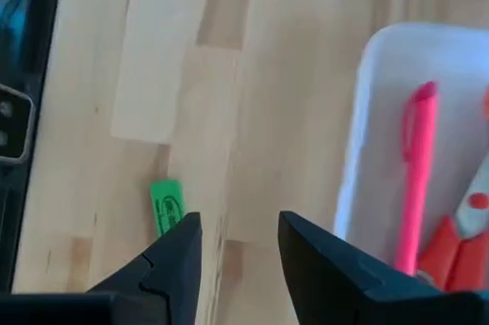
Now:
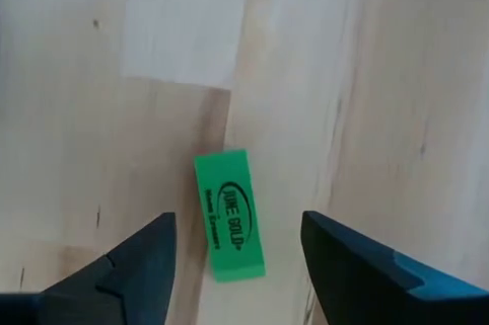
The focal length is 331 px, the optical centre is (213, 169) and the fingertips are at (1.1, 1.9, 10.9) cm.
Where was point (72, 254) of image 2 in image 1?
[80, 241]
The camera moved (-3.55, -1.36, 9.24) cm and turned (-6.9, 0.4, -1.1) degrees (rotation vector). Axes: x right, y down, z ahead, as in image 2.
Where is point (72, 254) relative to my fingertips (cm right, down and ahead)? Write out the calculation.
In image 1: (80, 241)
Lens distortion: small
With the camera's turn undone = (80, 241) rotated by (6.9, -0.4, 1.1) degrees = (79, 198)
Disparity in y = 198 - 254 = -56 px
Pixels from centre = 198 - 169 = 29 px
Depth = (focal length * move down - pixels from centre * move ahead) / disparity = (331 * (-1.36) - 29 * 9.24) / (-56) = (-450.16 - 267.96) / (-56) = -718.12 / (-56) = 12.8 cm
Right of the camera = (x - centre x) * depth / focal length = (72 - 213) * 12.8 / 331 = -5.5 cm
Down from the camera = (y - centre y) * depth / focal length = (254 - 169) * 12.8 / 331 = 3.3 cm
Offset = (right, down, depth) - fingertips = (-5.5, 3.3, 12.8) - (1.1, 1.9, 10.9) = (-6.6, 1.4, 1.9) cm
If I closed now, would that point be between the fingertips? no
